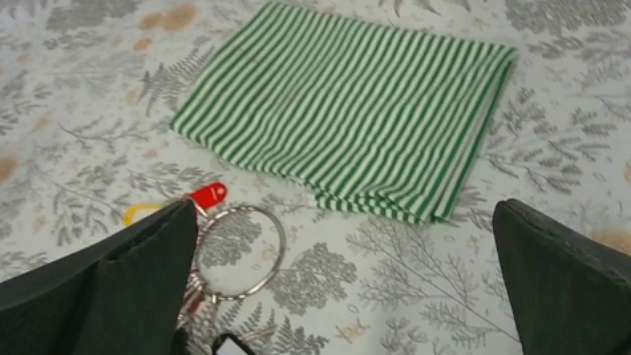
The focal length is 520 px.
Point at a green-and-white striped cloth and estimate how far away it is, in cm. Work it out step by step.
Location: (363, 111)
Opposite edges: (196, 85), (481, 139)
Size in the image = sqrt((481 - 196)^2 + (139 - 85)^2) = 290 px
Real size: about 27.0 cm
Distance = focal length * real size / size in the image = 520 * 27.0 / 290 = 48.4 cm
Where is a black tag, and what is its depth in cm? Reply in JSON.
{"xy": [230, 353], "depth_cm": 39.0}
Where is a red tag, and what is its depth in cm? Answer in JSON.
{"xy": [209, 197], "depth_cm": 47.3}
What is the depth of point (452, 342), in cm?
35.7
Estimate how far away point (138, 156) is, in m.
0.529
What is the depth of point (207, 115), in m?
0.494
